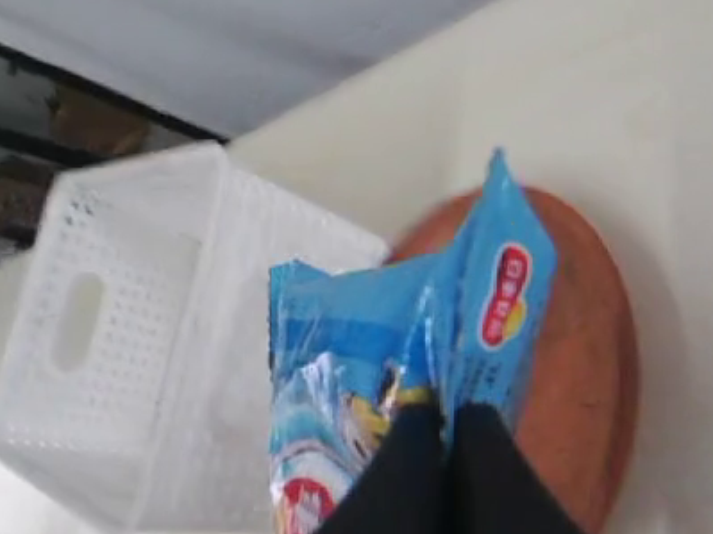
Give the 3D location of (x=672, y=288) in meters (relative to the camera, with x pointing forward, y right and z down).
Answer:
(0.261, 0.096, 0.007)

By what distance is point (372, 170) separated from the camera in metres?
0.413

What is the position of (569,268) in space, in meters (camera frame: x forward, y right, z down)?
(0.283, 0.069, 0.001)

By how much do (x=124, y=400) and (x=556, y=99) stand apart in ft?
1.025

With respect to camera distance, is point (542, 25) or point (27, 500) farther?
point (27, 500)

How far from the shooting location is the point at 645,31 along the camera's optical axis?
293mm

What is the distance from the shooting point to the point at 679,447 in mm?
247

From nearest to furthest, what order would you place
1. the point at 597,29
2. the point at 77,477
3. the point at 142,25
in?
the point at 597,29 < the point at 77,477 < the point at 142,25

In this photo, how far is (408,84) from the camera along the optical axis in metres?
0.405

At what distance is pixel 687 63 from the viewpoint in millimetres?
275

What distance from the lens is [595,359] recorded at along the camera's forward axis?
0.266 meters

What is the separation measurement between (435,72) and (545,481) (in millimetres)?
195

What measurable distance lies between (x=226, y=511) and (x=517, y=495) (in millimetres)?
265

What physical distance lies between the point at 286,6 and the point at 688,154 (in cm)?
80.4

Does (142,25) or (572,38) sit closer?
(572,38)

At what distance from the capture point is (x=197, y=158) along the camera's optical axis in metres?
0.351

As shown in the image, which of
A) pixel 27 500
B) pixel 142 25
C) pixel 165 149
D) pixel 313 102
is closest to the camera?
pixel 313 102

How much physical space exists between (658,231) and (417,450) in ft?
0.637

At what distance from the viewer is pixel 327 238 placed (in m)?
0.365

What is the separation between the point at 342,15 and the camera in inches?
39.58

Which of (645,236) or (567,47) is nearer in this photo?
(645,236)

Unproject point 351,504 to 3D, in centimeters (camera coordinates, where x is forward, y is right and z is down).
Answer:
(8.9, 0.0, 2.4)

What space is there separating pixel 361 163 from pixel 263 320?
11.1 centimetres
